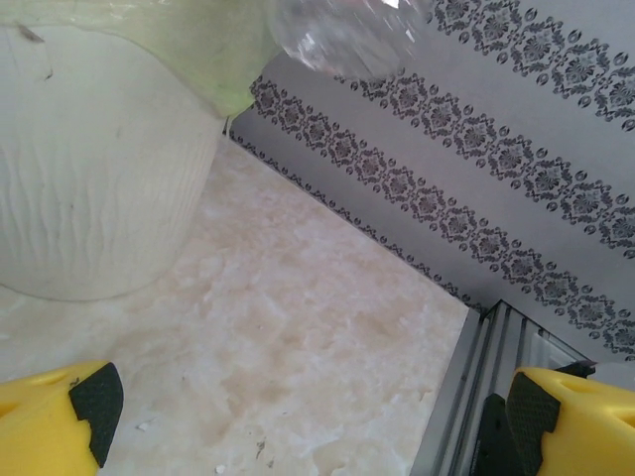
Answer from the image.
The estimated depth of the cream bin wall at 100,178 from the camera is 28 centimeters.
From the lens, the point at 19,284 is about 35 centimeters away.
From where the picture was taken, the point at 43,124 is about 24 centimeters away.
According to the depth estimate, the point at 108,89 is 24 centimeters from the camera.
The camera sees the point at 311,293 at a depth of 51 centimeters.
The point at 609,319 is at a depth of 58 centimeters.
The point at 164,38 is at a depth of 23 centimeters.
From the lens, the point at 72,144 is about 26 centimeters away.
